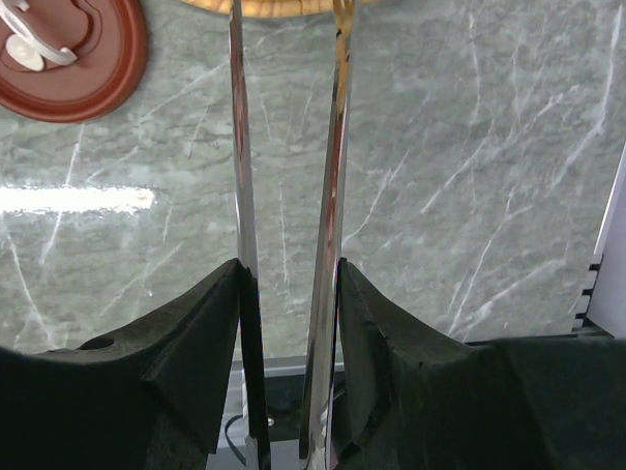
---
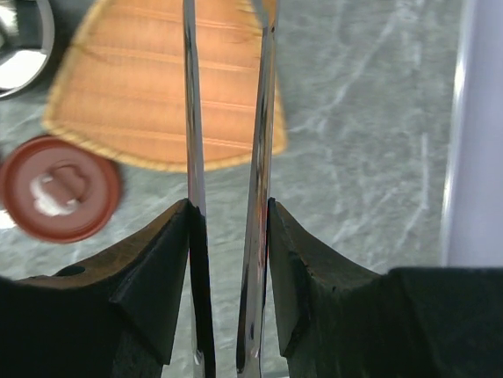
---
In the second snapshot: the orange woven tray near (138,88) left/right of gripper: Left.
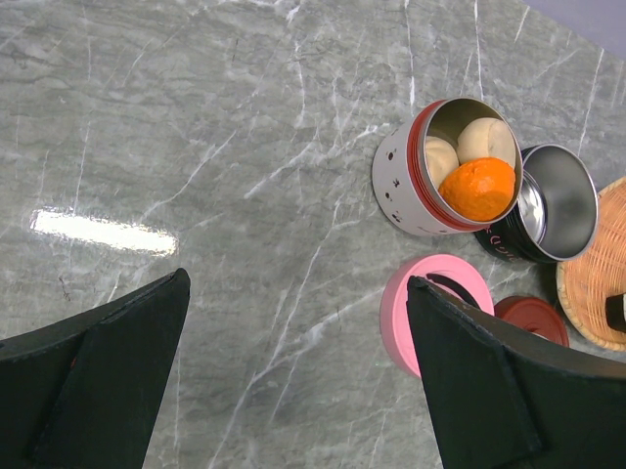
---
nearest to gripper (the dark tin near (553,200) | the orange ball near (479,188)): The orange ball.
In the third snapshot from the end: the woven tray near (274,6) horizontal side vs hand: Left.
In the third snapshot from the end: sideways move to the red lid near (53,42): Left: 6.0 in.
